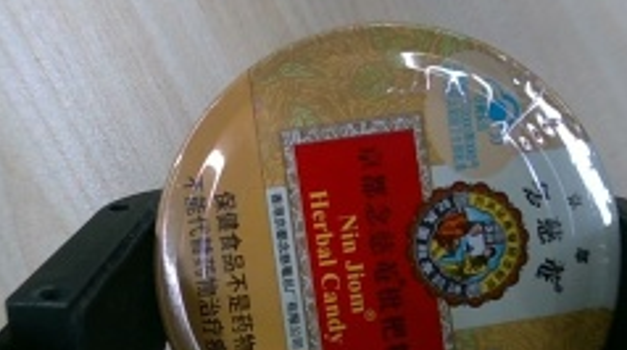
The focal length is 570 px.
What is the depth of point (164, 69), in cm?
13.1
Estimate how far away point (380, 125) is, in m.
0.080
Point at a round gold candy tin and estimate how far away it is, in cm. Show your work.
Pixel: (388, 240)
Endpoints: (159, 257), (617, 257)
Apparent span = 617 - 159 = 458 px
Real span ≈ 6.5 cm
Depth = focal length * real span / apparent span = 570 * 6.5 / 458 = 8.1 cm
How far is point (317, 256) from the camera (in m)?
0.080
